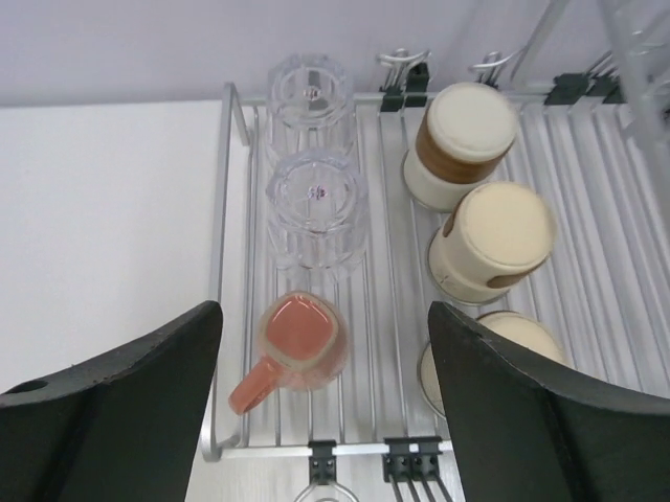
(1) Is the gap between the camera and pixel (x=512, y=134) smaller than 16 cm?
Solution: No.
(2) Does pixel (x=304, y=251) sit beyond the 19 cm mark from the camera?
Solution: Yes.
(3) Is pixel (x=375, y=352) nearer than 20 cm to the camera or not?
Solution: No.
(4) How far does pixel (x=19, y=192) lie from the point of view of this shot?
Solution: I'd say 41.2 cm.
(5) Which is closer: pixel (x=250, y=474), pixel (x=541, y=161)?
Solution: I'd say pixel (x=250, y=474).
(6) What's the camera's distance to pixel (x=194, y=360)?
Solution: Somewhere near 12.2 cm.
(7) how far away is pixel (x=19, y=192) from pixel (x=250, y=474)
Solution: It's about 35.9 cm.
